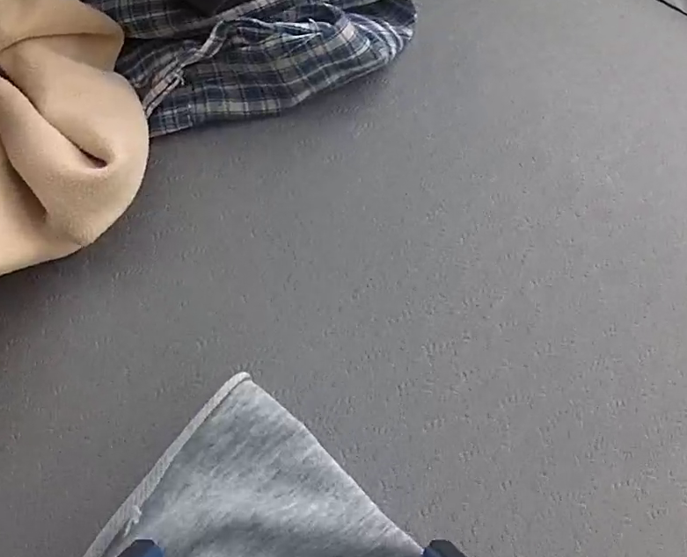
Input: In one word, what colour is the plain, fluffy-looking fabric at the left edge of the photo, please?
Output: Beige
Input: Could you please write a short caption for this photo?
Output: Several pieces of fabric lie on a textured surface, seen from a gripper's camera.
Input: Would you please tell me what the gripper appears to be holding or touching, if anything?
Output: The gripper's blue tips appear to be at the edges of a grey piece of fabric with a pale trim.
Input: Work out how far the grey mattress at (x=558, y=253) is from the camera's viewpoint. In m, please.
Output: about 0.201 m
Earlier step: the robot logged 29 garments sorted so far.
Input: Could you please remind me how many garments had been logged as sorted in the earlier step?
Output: The earlier step logged 29 garments sorted.
